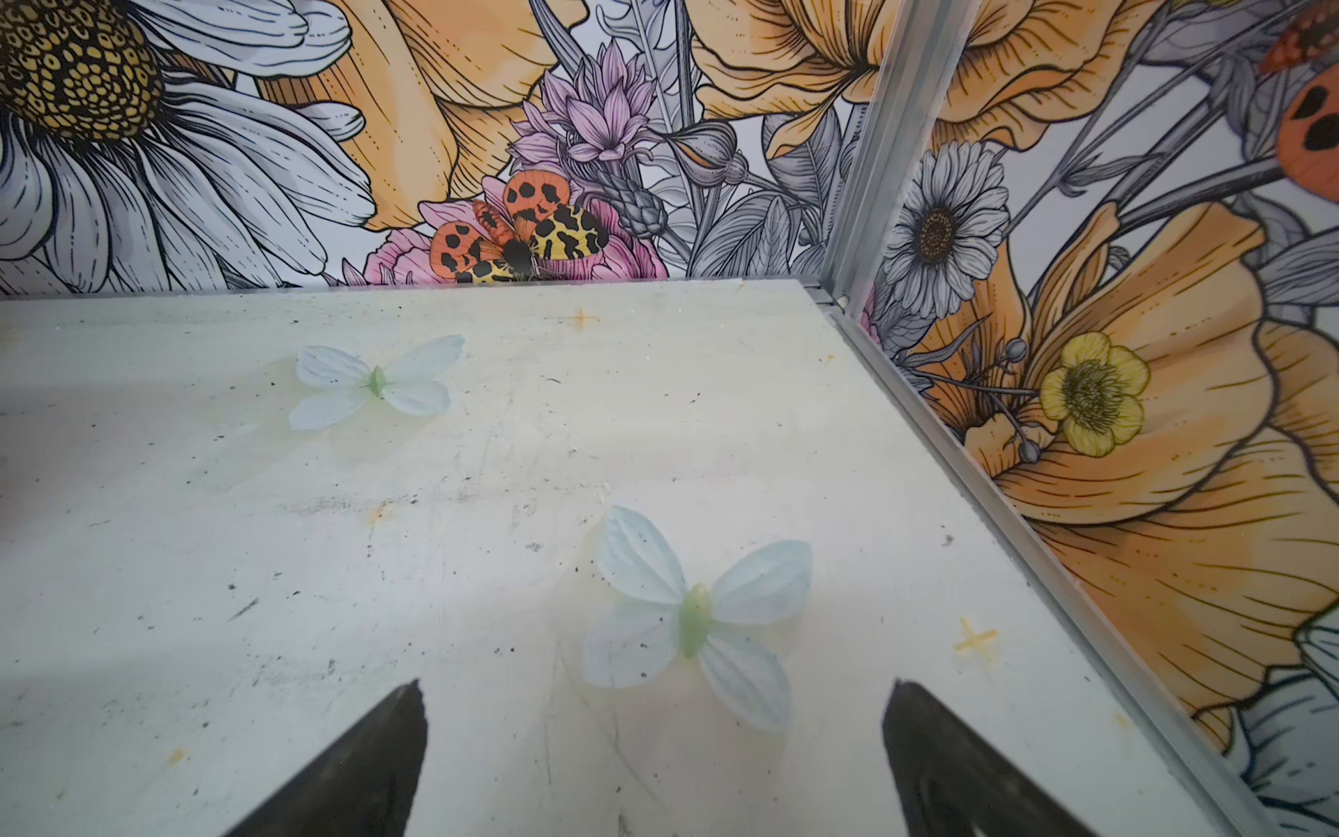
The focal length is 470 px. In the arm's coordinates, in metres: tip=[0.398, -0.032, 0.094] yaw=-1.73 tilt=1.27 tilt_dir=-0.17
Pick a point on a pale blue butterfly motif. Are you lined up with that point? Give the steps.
Pale blue butterfly motif: pixel (676, 620)
Where the gripper would land if lowered straight down: (638, 810)
Gap right in the image ≈ 0.016 m
Gap up in the image ≈ 0.063 m
Image right, in the arm's axes = (cos(yaw), sin(yaw)) = (cos(-1.73), sin(-1.73)) = (-0.159, -0.987)
Image up, in the arm's axes = (-sin(yaw), cos(yaw)) = (0.987, -0.159)
Move = gap right × image right + gap up × image up = 0.016 × (-0.159, -0.987) + 0.063 × (0.987, -0.159) = (0.060, -0.026) m
Target = tip + move = (0.398, -0.032) + (0.060, -0.026) = (0.458, -0.058) m
Distance to move = √(0.060² + (-0.026)²) = 0.065 m
Lined up (within 0.02 m)? 0.065 ≥ 0.02, so no
